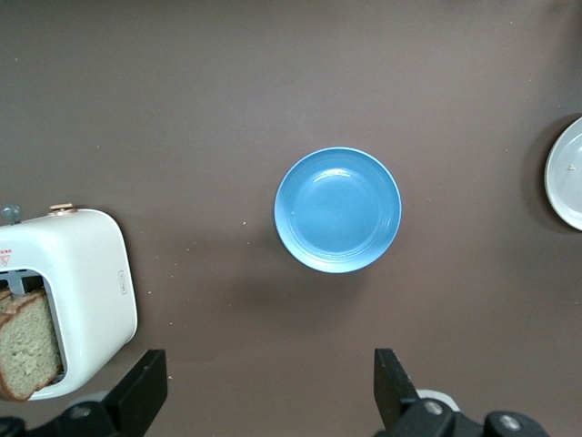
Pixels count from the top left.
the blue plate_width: 19.6 centimetres
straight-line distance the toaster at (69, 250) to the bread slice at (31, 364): 13.4 centimetres
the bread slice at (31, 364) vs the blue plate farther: The blue plate
